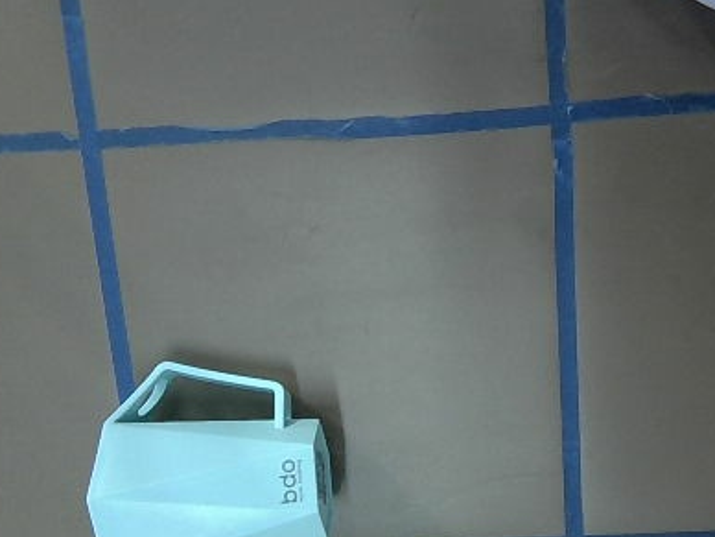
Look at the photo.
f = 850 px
Question: Depth reading at the point at (338, 172)?
Answer: ~0.45 meters

Question: Compute the depth of the point at (120, 486) in camera coordinates.
Answer: ~0.42 meters

Question: I'd like the distance from the camera to the point at (98, 255).
Answer: ~0.48 meters

Question: Give me the range from the camera to the point at (424, 277).
Answer: ~0.45 meters

Question: Guess how far the point at (37, 32) is from the lens.
Answer: ~0.46 meters

Question: How far back from the lens is the point at (214, 536)?
Answer: ~0.41 meters

